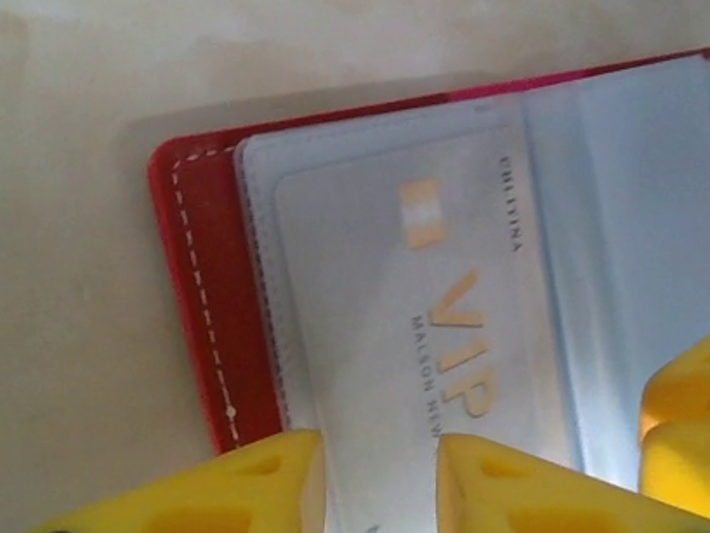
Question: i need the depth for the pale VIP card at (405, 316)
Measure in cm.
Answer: About 11.6 cm.

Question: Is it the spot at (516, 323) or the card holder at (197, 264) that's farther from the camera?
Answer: It would be the spot at (516, 323).

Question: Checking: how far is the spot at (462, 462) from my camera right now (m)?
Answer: About 0.082 m from the camera.

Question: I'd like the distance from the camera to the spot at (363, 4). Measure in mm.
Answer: About 120 mm from the camera.

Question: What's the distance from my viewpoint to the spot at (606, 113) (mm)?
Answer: 143 mm, roughly.

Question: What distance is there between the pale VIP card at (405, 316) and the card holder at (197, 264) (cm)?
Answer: approx 3.7 cm

